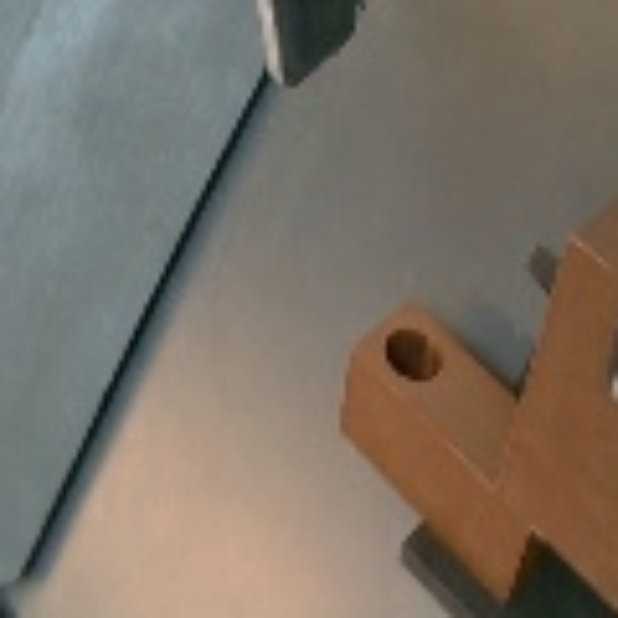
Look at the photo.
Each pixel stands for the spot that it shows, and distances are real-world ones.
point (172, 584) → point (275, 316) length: 9.4 cm
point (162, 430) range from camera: 35.3 cm
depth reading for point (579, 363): 19.3 cm
